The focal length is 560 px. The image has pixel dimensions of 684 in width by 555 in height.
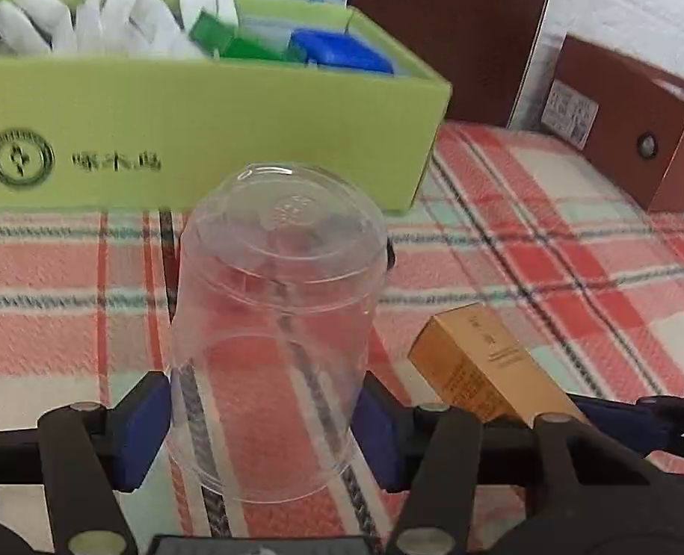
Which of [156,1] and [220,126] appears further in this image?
[156,1]

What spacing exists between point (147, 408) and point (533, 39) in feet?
1.71

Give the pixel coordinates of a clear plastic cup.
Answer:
[276, 326]

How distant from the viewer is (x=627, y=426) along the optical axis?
0.627 ft

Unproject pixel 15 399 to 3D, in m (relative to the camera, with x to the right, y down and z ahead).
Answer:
(-0.120, 0.048, 0.178)

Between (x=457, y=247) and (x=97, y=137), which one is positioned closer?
(x=97, y=137)

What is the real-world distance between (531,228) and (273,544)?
0.36 m

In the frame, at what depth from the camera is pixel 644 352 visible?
310 mm

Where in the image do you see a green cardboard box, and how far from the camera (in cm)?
[186, 131], 26.0 cm

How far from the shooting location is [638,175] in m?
0.46

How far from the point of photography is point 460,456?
87 millimetres

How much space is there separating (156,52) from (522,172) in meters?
0.30

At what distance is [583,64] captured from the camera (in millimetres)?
500

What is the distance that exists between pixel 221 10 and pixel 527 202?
0.871ft

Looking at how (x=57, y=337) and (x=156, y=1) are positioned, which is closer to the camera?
(x=57, y=337)

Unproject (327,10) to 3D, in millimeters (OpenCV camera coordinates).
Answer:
(-6, -204, 391)

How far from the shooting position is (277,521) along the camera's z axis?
6.88 inches

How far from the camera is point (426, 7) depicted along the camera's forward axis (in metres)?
0.44

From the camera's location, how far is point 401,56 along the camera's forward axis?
33.7 centimetres
